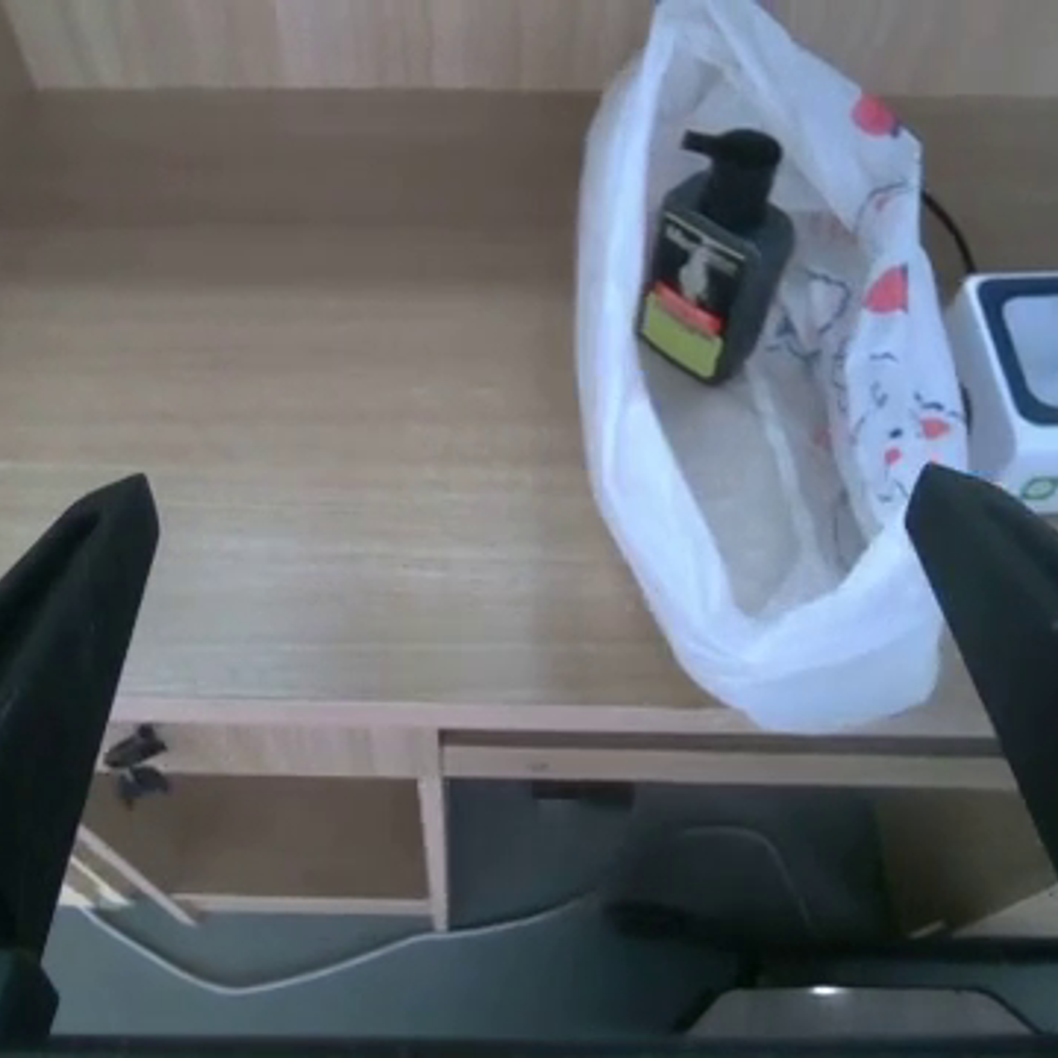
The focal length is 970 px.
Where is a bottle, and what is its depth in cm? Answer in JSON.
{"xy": [727, 236], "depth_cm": 45.4}
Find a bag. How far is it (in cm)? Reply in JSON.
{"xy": [753, 471], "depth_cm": 49.6}
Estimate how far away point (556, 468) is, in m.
0.50
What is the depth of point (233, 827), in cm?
96.7
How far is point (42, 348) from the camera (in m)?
0.54
